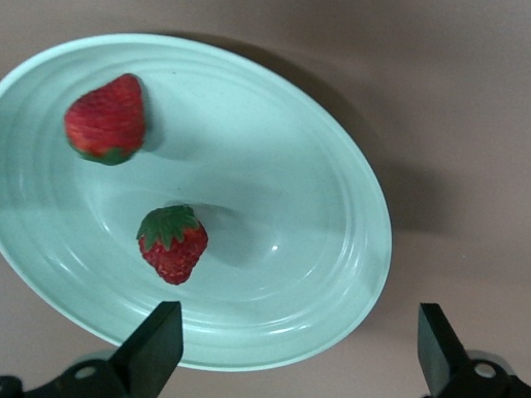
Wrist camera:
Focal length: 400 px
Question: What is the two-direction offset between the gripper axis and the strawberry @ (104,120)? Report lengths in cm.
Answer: Left 8.4 centimetres; up 7.9 centimetres.

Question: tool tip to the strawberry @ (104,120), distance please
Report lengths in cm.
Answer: 11.5 centimetres.

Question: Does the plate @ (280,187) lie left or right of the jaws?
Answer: Left.

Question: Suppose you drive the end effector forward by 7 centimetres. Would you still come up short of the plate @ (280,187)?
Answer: No.

